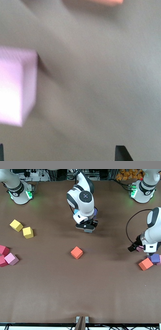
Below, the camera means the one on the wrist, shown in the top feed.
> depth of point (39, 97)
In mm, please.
240 millimeters
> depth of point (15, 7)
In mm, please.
204 millimeters
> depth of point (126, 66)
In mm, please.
228 millimeters
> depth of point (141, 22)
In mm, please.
212 millimeters
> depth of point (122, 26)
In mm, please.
213 millimeters
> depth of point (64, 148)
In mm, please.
265 millimeters
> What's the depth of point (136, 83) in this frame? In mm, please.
235 millimeters
